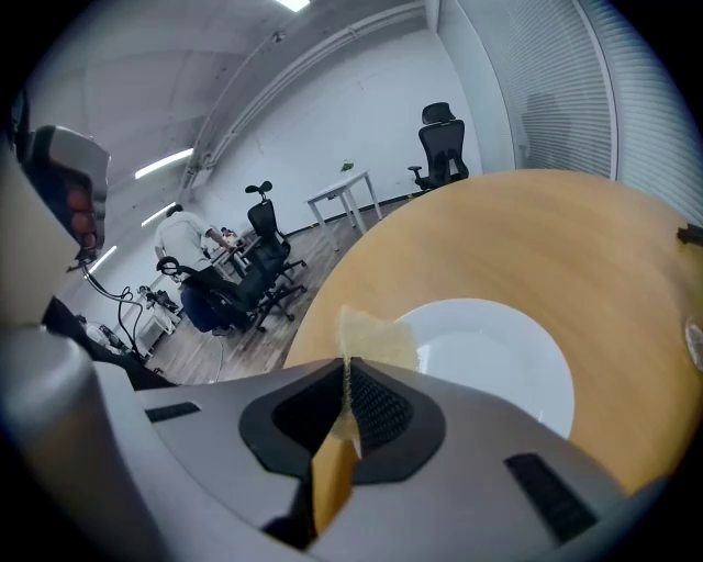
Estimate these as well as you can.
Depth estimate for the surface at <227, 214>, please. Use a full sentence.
Looking through the camera, the surface at <227, 214> is about 4.25 metres away.
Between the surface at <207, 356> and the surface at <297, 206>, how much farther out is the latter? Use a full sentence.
The surface at <297, 206> sits deeper in the scene than the surface at <207, 356>, by 1.91 metres.
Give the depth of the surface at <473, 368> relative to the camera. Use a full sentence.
The surface at <473, 368> sits 0.10 metres from the camera.
